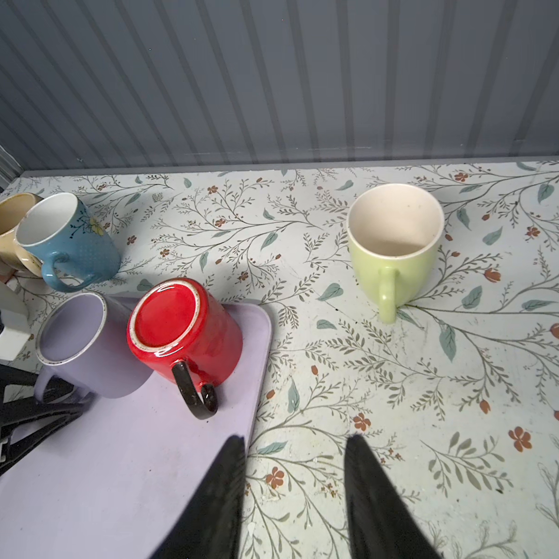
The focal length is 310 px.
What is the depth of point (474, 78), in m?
0.38
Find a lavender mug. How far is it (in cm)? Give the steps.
Pixel: (84, 352)
Endpoints: (89, 291), (94, 391)
Apparent size = sqrt((94 - 89)^2 + (391 - 291)^2) = 100 px
Actual size: about 9.8 cm
Depth = focal length * actual size / apparent size = 310 * 9.8 / 100 = 30.4 cm
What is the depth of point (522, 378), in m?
0.28
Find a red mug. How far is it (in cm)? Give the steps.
Pixel: (183, 334)
Endpoints: (143, 295), (226, 378)
Apparent size = sqrt((226 - 143)^2 + (378 - 295)^2) = 117 px
Actual size: about 11.3 cm
Depth = focal length * actual size / apparent size = 310 * 11.3 / 117 = 29.9 cm
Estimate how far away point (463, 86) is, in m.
0.39
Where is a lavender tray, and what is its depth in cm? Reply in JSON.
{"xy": [92, 497], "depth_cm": 29.9}
